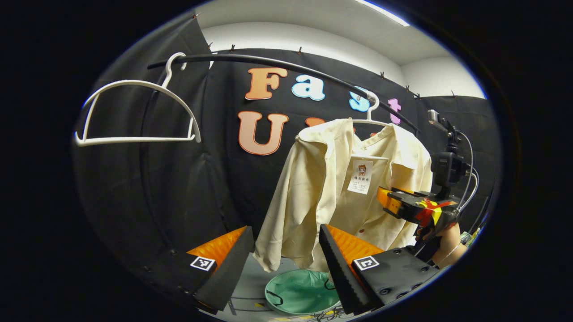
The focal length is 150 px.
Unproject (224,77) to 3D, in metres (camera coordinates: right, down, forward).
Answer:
(-0.444, -0.693, 0.786)

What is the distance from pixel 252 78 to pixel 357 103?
76.2 cm

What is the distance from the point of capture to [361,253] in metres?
0.07

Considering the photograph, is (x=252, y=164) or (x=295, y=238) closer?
(x=295, y=238)

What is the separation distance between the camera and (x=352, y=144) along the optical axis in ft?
1.04

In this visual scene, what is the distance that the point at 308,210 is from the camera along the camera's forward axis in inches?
12.38

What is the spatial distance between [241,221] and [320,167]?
0.95 m

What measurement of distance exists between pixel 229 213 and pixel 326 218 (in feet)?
3.02

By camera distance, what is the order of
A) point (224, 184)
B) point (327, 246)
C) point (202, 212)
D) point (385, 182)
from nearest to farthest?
1. point (327, 246)
2. point (385, 182)
3. point (202, 212)
4. point (224, 184)

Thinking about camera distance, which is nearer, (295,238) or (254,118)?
(295,238)

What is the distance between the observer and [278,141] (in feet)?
2.89

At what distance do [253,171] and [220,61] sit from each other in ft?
3.29

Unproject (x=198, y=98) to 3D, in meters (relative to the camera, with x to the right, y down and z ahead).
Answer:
(-0.545, -0.453, 0.687)

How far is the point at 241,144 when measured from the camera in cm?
88.7

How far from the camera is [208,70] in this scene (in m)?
0.70

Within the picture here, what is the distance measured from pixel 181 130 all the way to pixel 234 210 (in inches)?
29.96

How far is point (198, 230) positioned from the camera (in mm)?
681

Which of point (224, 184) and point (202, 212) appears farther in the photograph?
point (224, 184)

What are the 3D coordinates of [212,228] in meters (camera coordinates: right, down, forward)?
(-0.530, 0.546, 0.838)

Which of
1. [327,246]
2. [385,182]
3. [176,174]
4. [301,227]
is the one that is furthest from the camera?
[176,174]

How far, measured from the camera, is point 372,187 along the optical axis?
0.984ft

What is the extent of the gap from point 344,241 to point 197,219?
0.92 m

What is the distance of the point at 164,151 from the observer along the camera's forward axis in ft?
1.59
